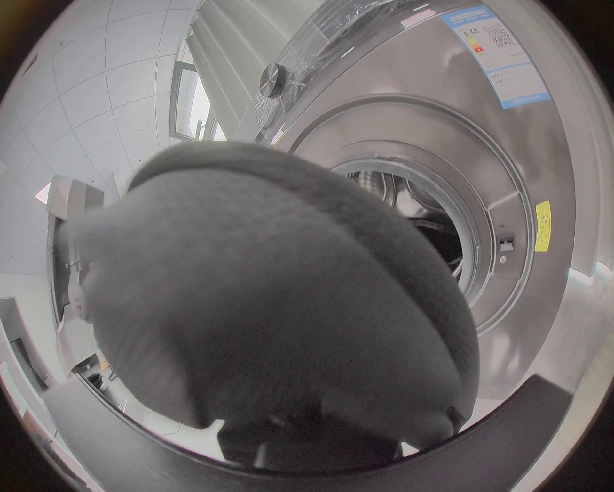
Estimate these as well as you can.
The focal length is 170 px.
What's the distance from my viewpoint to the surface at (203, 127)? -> About 1588 mm.
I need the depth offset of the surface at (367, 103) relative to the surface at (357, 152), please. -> About -48 mm.
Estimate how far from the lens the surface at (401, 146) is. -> About 156 mm.
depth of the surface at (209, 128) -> About 1562 mm.
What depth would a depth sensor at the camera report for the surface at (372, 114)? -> About 153 mm.
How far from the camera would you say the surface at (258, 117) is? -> About 256 mm.
